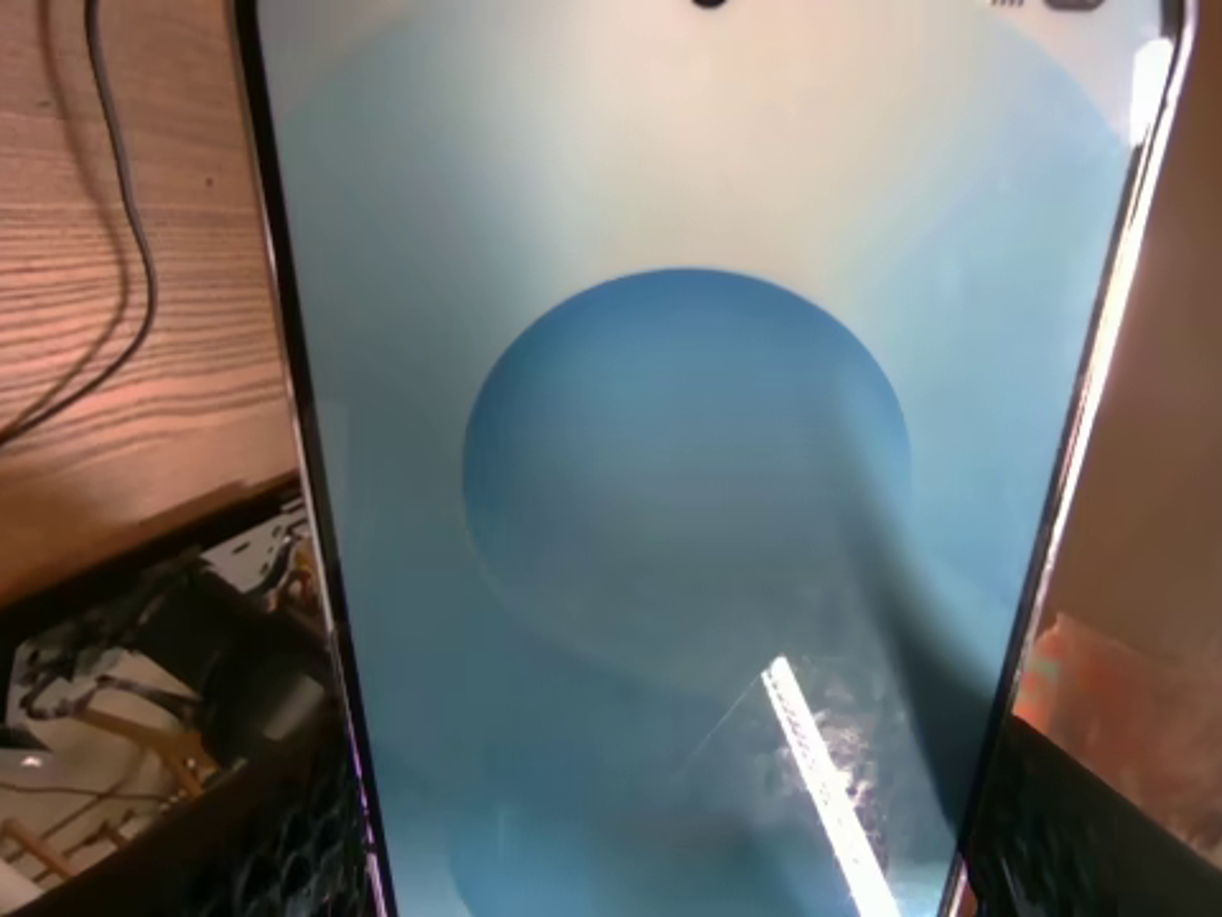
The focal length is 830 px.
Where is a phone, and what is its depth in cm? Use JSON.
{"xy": [706, 243], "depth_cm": 6.6}
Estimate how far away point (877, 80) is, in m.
0.061
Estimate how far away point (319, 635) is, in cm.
48.7
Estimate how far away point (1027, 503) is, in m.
0.076
